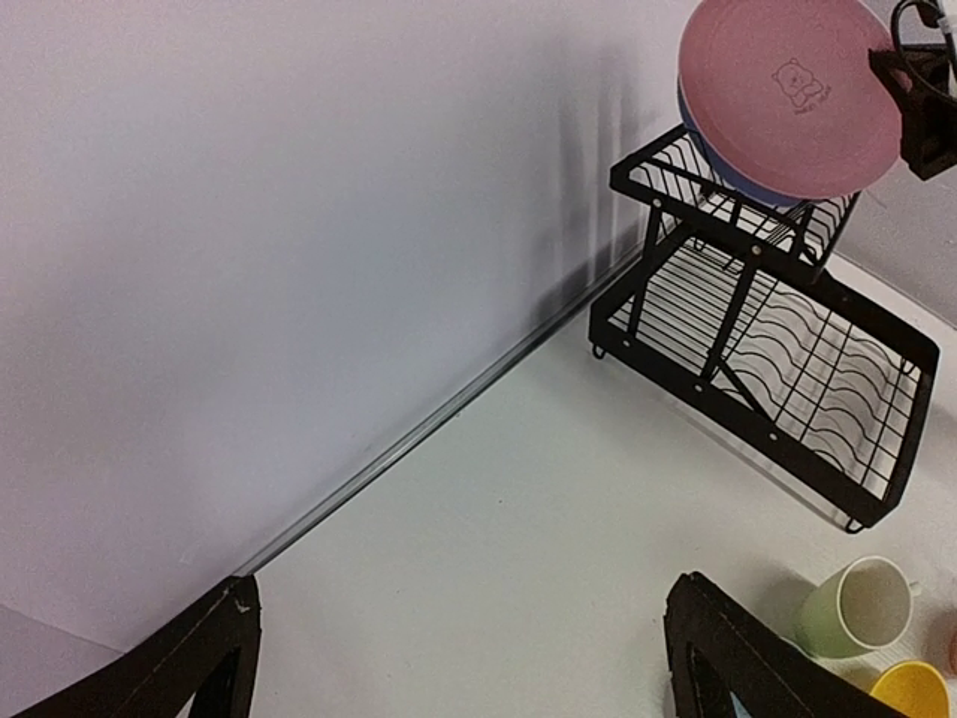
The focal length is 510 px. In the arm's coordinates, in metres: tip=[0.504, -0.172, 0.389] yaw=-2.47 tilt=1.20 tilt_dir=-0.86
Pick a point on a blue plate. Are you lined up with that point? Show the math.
Blue plate: at (715, 156)
Spot straight below the gripper: (512, 708)
Gap right in the image ≈ 0.216 m
Gap up in the image ≈ 0.371 m
Image right, in the arm's axes = (cos(yaw), sin(yaw)) = (cos(-2.47), sin(-2.47)) = (-0.783, -0.622)
Image up, in the arm's axes = (-sin(yaw), cos(yaw)) = (0.622, -0.783)
Move = gap right × image right + gap up × image up = 0.216 × (-0.783, -0.622) + 0.371 × (0.622, -0.783) = (0.062, -0.425) m
Goal = tip + move = (0.504, -0.172) + (0.062, -0.425) = (0.566, -0.597) m
Distance to move = √(0.062² + (-0.425)²) = 0.429 m
Lined up (within 0.02 m)? 0.429 ≥ 0.02, so no
